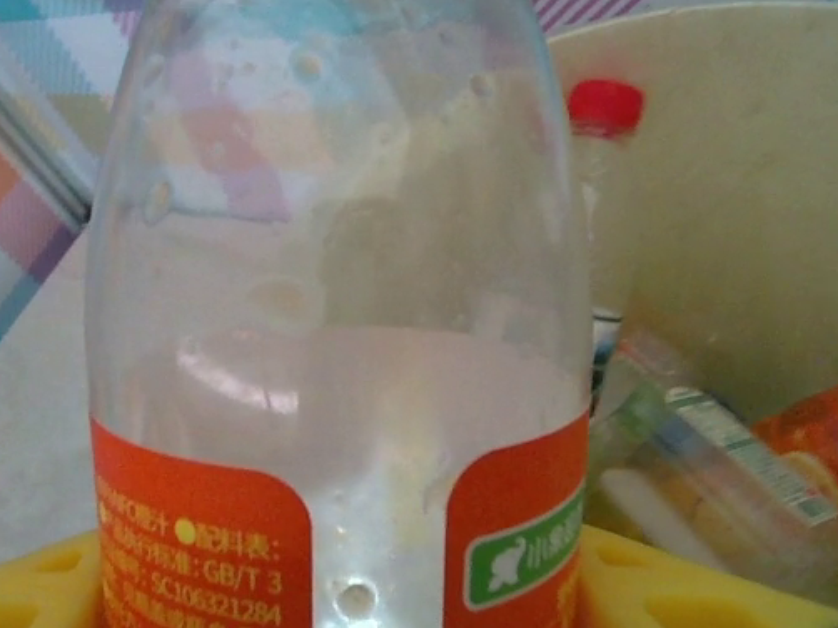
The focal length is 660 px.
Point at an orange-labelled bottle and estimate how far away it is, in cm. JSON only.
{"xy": [336, 333], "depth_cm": 5.9}
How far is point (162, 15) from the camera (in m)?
0.071
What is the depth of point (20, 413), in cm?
68.8
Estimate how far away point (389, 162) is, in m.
0.062
